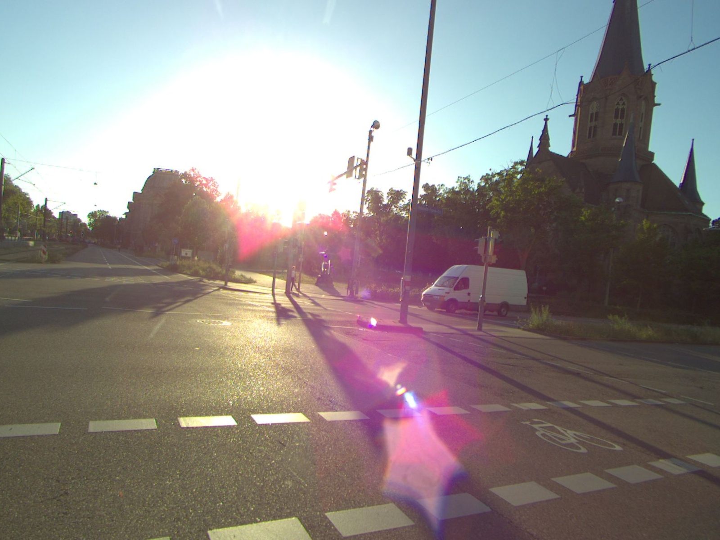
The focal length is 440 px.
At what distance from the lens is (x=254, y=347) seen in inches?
305

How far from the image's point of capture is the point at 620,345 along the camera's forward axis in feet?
54.8

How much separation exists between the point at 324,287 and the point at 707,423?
106 ft

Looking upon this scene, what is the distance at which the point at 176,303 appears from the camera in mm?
13015

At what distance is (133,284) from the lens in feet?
59.4

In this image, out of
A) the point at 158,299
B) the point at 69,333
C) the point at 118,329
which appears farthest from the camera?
the point at 158,299

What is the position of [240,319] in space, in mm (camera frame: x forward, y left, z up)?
(10949, 2999, -1202)

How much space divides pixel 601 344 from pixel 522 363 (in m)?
8.41

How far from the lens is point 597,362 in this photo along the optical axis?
11.6 meters

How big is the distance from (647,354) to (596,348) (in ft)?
5.92

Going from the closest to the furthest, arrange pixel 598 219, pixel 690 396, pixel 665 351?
pixel 690 396 < pixel 665 351 < pixel 598 219

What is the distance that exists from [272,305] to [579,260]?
36.0 meters

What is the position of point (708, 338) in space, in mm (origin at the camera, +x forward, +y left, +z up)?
(22809, -17201, -3277)

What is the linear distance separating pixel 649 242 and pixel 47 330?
5377 centimetres

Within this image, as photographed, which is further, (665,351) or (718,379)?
(665,351)

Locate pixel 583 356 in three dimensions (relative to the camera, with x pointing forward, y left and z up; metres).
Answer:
(12.33, -6.05, -2.27)

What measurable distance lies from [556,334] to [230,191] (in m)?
31.1

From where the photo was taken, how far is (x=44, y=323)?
742 centimetres

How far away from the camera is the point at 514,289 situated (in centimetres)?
2696

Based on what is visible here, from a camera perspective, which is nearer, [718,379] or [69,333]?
[69,333]

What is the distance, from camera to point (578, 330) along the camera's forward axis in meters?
17.5

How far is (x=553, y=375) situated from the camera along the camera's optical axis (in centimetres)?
881

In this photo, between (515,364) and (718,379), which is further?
(718,379)
